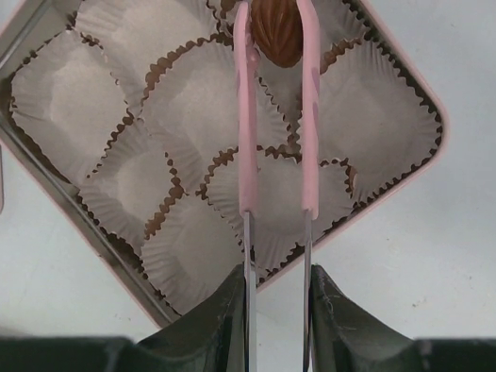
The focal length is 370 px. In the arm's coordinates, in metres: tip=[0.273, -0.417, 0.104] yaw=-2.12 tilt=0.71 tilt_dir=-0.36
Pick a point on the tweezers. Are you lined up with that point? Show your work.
Tweezers: pixel (246, 54)
Going straight down, the gripper lands at: (296, 244)
Gap right in the picture ≈ -0.015 m
Gap up in the picture ≈ 0.087 m
Picture right, in the arm's axes = (cos(yaw), sin(yaw)) = (cos(-2.12), sin(-2.12)) = (-0.522, -0.853)
Picture up, in the arm's axes = (-sin(yaw), cos(yaw)) = (0.853, -0.522)
Move = gap right × picture right + gap up × picture up = -0.015 × (-0.522, -0.853) + 0.087 × (0.853, -0.522) = (0.082, -0.033) m
Goal = tip + move = (0.273, -0.417) + (0.082, -0.033) = (0.355, -0.450) m
Length of the move = √(0.082² + (-0.033)²) = 0.088 m
Lined up (within 0.02 m)? 0.088 ≥ 0.02, so no
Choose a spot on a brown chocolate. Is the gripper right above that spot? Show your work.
Brown chocolate: pixel (277, 35)
Going straight down, the gripper lands at: (296, 244)
Gap right in the picture ≈ -0.004 m
Gap up in the picture ≈ 0.096 m
Picture right, in the arm's axes = (cos(yaw), sin(yaw)) = (cos(-2.12), sin(-2.12)) = (-0.522, -0.853)
Picture up, in the arm's axes = (-sin(yaw), cos(yaw)) = (0.853, -0.522)
Move = gap right × picture right + gap up × picture up = -0.004 × (-0.522, -0.853) + 0.096 × (0.853, -0.522) = (0.084, -0.047) m
Goal = tip + move = (0.273, -0.417) + (0.084, -0.047) = (0.357, -0.464) m
Length of the move = √(0.084² + (-0.047)²) = 0.096 m
Lined up (within 0.02 m)? 0.096 ≥ 0.02, so no
